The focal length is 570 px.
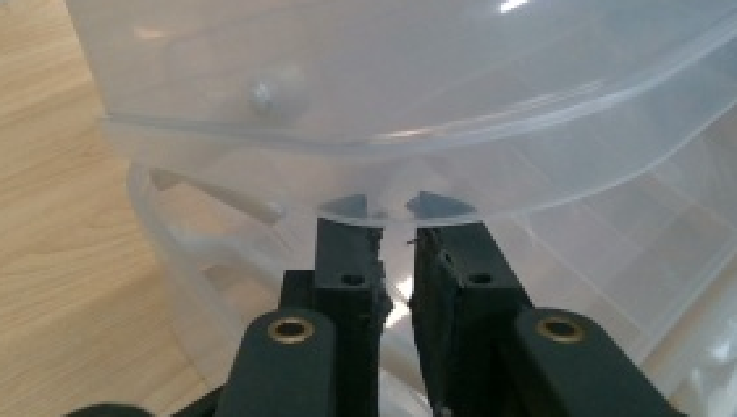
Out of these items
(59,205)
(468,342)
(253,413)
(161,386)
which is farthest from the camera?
(59,205)

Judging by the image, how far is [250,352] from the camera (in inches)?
2.70

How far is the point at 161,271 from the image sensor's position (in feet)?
0.971

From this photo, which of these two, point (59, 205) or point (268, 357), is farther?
point (59, 205)

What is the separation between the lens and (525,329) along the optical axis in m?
0.075

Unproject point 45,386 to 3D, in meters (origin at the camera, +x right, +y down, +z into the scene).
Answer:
(-0.145, 0.080, 0.246)

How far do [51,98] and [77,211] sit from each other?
102 millimetres

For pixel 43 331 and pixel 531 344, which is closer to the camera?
pixel 531 344

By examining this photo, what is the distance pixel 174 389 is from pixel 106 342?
42mm

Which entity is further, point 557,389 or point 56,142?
point 56,142

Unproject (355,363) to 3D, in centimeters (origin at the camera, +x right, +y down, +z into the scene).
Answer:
(-0.2, 2.2, 8.2)

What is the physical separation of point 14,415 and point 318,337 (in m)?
0.232

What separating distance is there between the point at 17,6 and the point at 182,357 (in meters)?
0.325

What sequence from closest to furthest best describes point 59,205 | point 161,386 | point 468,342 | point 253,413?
point 253,413 < point 468,342 < point 161,386 < point 59,205

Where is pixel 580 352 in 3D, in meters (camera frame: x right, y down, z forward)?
(0.026, 0.018, 0.071)

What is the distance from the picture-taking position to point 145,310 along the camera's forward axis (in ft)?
0.917

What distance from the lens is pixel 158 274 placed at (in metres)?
0.294

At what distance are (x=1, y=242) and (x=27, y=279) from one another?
0.096 feet

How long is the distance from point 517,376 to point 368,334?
0.021 metres

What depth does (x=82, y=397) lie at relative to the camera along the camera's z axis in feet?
0.809

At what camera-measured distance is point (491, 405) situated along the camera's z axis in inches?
3.32

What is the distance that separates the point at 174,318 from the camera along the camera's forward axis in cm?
26.8

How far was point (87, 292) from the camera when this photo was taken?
0.916ft
